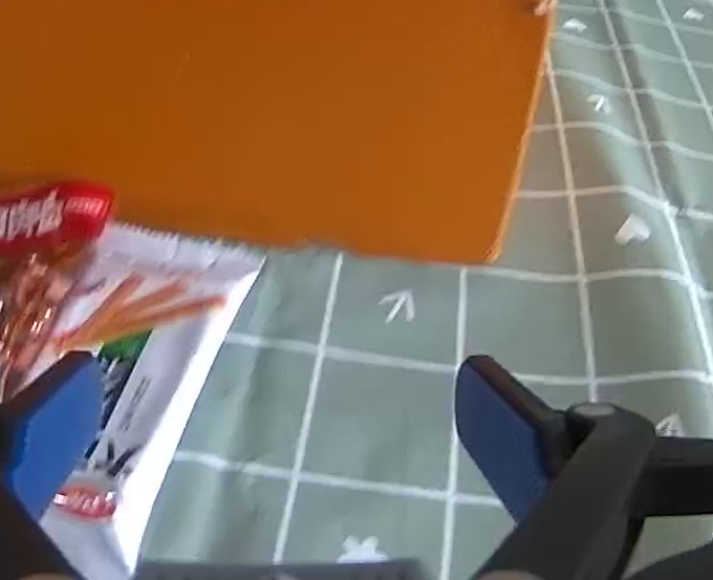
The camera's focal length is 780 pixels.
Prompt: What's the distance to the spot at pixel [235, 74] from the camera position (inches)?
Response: About 9.5 in

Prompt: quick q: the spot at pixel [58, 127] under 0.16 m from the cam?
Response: No

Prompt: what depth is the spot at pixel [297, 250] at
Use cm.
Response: About 29.5 cm

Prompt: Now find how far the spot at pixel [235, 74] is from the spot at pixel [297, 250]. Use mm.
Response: About 77 mm

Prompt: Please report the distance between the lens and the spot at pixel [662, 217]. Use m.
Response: About 0.319 m

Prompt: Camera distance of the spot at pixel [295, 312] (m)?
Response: About 0.276 m

